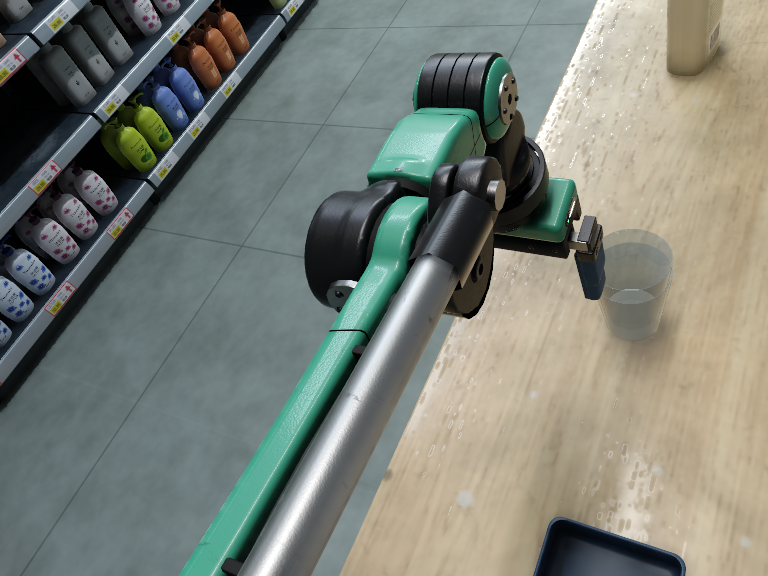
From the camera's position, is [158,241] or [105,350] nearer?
[105,350]

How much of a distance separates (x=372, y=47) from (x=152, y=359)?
153.0 cm

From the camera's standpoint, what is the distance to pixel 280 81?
9.144ft

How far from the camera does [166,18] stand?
246.9 cm

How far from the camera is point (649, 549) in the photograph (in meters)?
0.494

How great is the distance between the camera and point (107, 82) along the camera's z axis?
2295 millimetres

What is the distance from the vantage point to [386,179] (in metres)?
0.280

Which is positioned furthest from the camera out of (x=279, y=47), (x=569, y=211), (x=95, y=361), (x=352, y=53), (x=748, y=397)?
(x=279, y=47)

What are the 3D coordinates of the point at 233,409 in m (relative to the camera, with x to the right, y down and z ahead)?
(-0.412, 0.333, 1.835)

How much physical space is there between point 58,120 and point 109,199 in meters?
0.299

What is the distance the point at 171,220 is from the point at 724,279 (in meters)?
2.123

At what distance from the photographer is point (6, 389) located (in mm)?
2138

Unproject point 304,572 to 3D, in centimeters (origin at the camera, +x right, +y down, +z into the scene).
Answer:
(-1.8, 6.4, 15.1)

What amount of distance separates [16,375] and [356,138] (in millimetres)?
1380

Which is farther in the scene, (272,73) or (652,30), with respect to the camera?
(272,73)

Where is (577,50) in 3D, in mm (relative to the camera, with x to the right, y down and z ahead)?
(262, -322, 908)

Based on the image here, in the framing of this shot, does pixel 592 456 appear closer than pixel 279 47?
Yes

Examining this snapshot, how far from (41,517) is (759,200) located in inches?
73.62

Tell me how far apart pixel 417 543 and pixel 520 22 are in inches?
92.45

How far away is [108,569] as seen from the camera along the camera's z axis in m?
1.654

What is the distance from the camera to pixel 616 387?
603mm

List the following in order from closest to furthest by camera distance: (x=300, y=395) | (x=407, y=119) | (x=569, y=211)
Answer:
(x=300, y=395) → (x=407, y=119) → (x=569, y=211)

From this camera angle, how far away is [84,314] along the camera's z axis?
2.268 meters
